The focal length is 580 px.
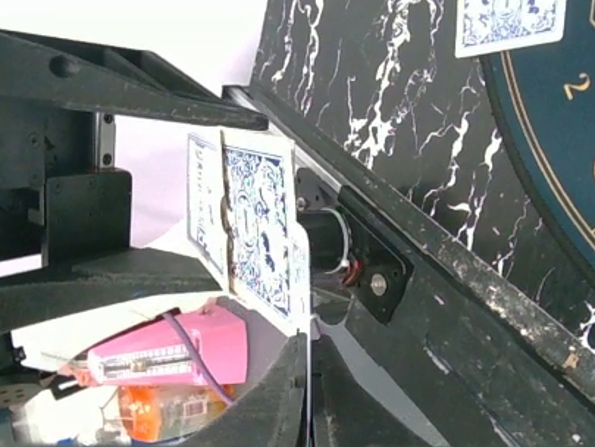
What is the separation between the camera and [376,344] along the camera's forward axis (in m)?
0.547

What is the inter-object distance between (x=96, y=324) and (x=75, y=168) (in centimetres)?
27.9

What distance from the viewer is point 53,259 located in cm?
25.8

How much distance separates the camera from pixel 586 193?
352 mm

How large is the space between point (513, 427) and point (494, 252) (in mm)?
132

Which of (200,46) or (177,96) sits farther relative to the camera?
(200,46)

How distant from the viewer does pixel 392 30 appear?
506mm

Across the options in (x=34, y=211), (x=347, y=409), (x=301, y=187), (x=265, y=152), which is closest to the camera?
(x=347, y=409)

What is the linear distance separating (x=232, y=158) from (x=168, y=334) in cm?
59.8

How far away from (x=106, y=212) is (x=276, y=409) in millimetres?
205

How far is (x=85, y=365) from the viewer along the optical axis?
2.415ft

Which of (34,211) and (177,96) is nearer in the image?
(177,96)

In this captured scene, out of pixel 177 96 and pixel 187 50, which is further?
pixel 187 50

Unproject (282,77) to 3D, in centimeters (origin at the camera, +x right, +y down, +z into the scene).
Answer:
(-1.6, -16.5, 67.0)

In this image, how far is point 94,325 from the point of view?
50.9 cm

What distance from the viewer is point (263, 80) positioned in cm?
70.9

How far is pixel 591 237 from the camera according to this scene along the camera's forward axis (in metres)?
0.351

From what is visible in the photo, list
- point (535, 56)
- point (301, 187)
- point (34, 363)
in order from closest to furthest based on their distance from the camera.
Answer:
point (535, 56) → point (34, 363) → point (301, 187)

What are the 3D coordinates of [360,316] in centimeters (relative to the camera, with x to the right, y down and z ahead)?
(6.3, 9.3, 56.8)

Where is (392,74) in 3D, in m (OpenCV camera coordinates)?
(0.083, -0.128, 0.508)

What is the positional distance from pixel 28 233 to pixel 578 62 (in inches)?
12.73

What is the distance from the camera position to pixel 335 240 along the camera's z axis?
0.553m

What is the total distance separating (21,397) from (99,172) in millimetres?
362
